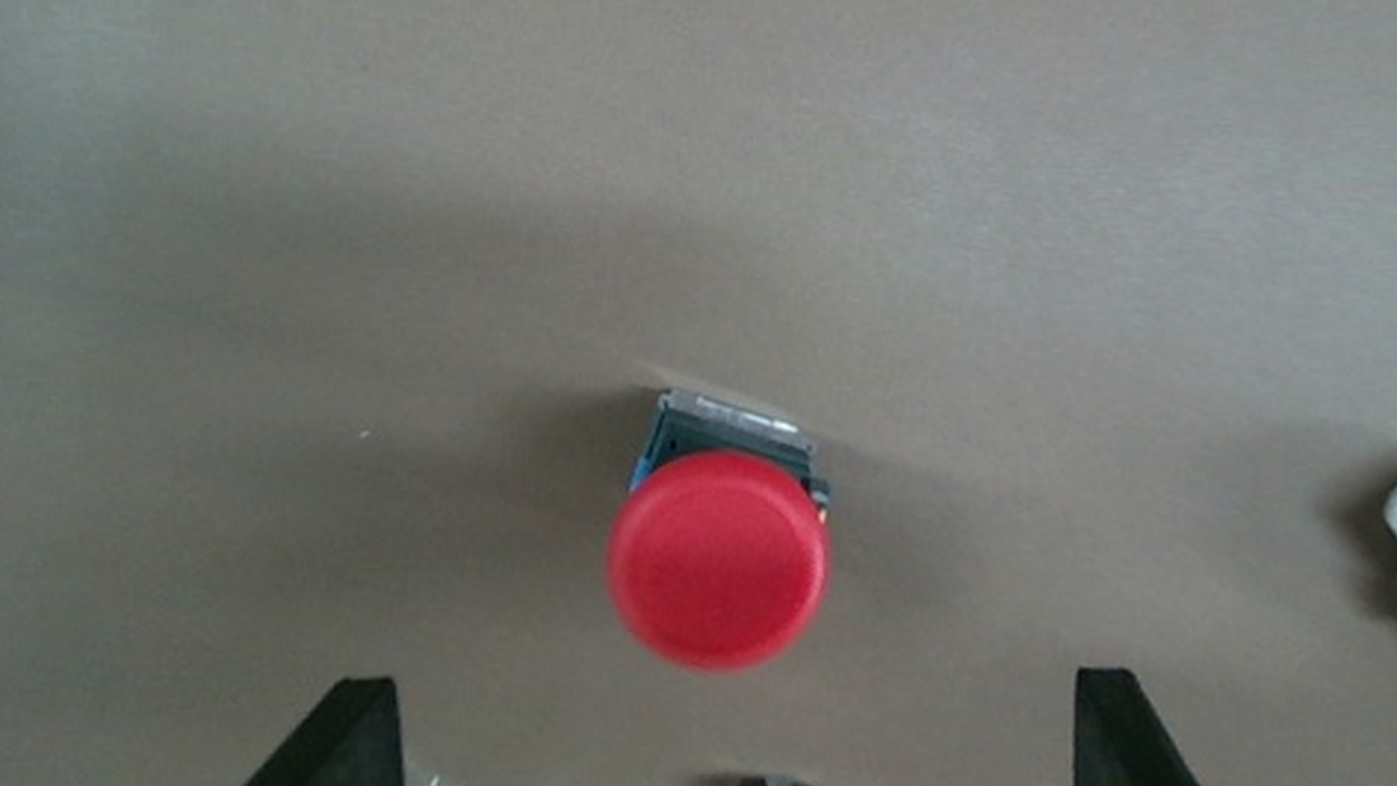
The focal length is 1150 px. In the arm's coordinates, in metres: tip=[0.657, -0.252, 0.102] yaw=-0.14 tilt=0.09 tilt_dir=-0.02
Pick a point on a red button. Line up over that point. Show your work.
Red button: pixel (719, 542)
Spot straight below the gripper: (739, 615)
Error right in the image ≈ -0.004 m
Error up in the image ≈ 0.013 m
Image right, in the arm's axes = (cos(yaw), sin(yaw)) = (cos(-0.14), sin(-0.14)) = (0.990, -0.140)
Image up, in the arm's axes = (-sin(yaw), cos(yaw)) = (0.140, 0.990)
Move = error right · image right + error up · image up = -0.004 · (0.990, -0.140) + 0.013 · (0.140, 0.990) = (-0.002, 0.013) m
New position = tip + move = (0.657, -0.252) + (-0.002, 0.013) = (0.655, -0.239) m
Length of the move = √((-0.002)² + 0.013²) = 0.013 m
Lined up before the move (within 0.02 m)? 0.013 < 0.02, so yes
